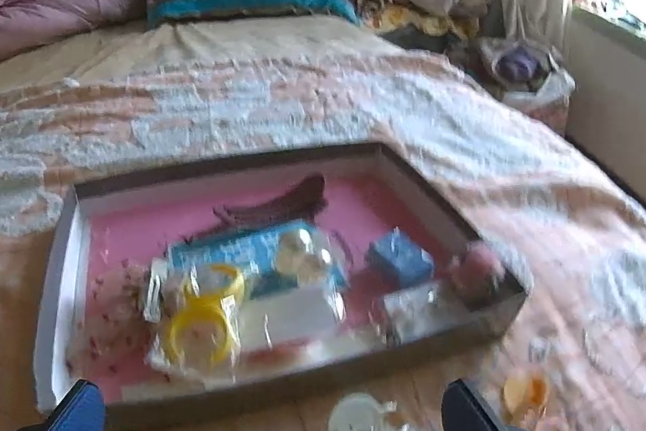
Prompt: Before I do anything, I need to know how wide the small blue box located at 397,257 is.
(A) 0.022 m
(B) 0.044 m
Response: (B)

